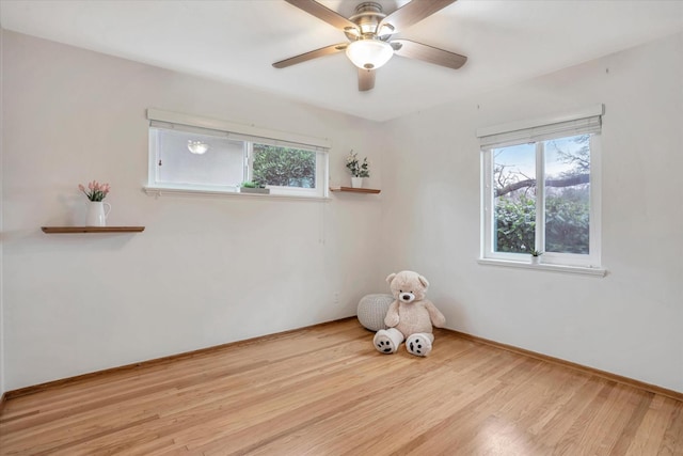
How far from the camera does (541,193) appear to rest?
9.84 ft

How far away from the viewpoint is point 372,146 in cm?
428

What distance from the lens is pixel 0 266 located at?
2.23m

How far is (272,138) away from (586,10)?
101 inches

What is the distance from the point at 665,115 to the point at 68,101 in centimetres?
417

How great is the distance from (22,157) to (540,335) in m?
4.14

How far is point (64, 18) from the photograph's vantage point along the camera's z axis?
212 centimetres

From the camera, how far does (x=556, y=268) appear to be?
2.83 m

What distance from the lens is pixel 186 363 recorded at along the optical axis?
2.81 metres

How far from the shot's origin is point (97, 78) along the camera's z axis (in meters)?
2.56

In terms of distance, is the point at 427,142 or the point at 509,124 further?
the point at 427,142

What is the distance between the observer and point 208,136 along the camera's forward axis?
10.2 feet

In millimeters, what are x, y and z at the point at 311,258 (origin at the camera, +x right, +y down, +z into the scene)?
(-332, 338, 3734)

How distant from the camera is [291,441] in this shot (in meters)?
1.82

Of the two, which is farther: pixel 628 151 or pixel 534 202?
pixel 534 202

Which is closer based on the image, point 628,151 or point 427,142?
point 628,151

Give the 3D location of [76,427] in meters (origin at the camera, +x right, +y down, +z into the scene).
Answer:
(-1.50, 1.13, 1.93)

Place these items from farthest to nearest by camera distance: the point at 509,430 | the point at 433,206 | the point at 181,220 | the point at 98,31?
the point at 433,206, the point at 181,220, the point at 98,31, the point at 509,430

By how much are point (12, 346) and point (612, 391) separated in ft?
13.4

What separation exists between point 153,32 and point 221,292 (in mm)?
2078

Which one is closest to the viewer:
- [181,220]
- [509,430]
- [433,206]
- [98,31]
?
[509,430]

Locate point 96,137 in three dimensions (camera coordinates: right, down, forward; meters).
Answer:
(-1.83, -0.68, 2.56)

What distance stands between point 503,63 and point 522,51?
0.62 feet
